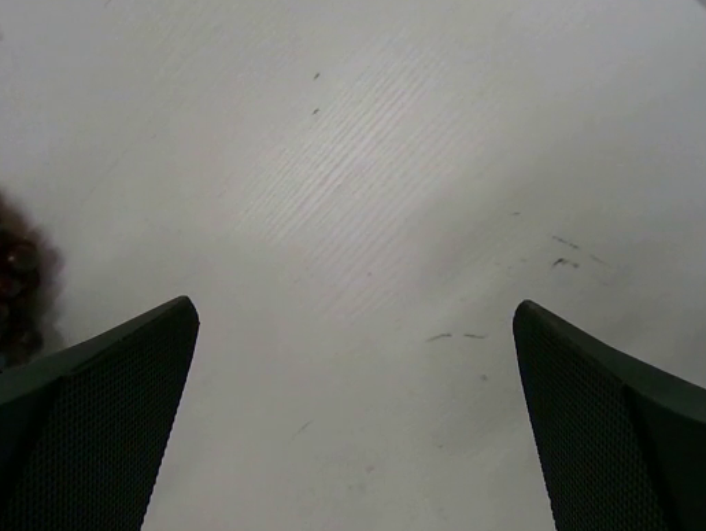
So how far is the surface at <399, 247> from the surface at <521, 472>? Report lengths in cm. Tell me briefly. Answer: The Euclidean distance from the surface at <399, 247> to the surface at <521, 472> measures 15.7 cm.
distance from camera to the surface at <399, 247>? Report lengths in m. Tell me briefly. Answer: The surface at <399, 247> sits 0.331 m from the camera.
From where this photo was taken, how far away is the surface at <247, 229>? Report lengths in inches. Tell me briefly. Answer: The surface at <247, 229> sits 14.1 in from the camera.
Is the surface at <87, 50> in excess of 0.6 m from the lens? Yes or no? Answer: no
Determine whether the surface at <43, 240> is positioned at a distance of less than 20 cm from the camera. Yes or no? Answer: no
